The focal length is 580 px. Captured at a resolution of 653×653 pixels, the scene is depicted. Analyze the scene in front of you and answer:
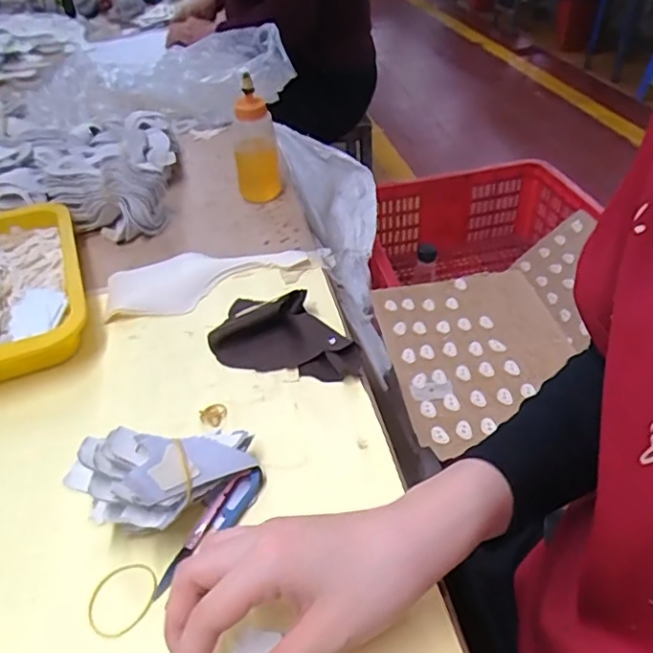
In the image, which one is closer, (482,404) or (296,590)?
(296,590)

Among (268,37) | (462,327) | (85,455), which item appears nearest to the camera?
(85,455)

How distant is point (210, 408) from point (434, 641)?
22.7cm

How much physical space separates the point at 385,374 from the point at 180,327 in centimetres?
32.0

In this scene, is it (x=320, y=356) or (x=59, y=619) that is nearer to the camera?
(x=59, y=619)

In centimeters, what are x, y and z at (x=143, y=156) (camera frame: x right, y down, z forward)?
(-23.0, -21.3, 72.7)

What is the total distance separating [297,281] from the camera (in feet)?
1.857

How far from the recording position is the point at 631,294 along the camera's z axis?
0.264m

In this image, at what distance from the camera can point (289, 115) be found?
1.140m

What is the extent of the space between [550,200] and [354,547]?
3.479ft

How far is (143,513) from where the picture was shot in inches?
13.53

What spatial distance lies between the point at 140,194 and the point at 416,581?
0.505 m

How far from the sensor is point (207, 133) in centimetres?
88.3

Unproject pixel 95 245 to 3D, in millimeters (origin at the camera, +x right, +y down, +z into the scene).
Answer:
(-258, -90, 646)

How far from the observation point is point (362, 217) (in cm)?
92.9

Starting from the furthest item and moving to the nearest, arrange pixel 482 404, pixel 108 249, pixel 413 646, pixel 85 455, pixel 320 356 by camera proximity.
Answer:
pixel 482 404 > pixel 108 249 > pixel 320 356 > pixel 85 455 > pixel 413 646

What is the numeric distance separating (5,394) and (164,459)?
0.654 feet

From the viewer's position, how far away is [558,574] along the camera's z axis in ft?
1.196

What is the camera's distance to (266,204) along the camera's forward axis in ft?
2.268

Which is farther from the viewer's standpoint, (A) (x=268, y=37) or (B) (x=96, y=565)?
(A) (x=268, y=37)

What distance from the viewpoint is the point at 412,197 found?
117.9 centimetres

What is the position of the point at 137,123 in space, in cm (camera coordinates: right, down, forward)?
(-25.5, -27.4, 78.0)

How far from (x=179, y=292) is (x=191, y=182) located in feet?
0.771
